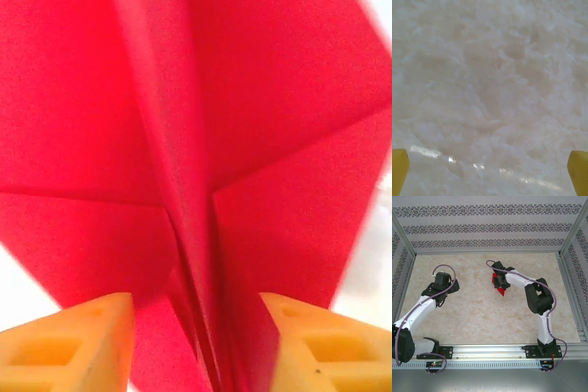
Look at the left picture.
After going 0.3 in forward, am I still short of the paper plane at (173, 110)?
Yes
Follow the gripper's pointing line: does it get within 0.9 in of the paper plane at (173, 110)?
No
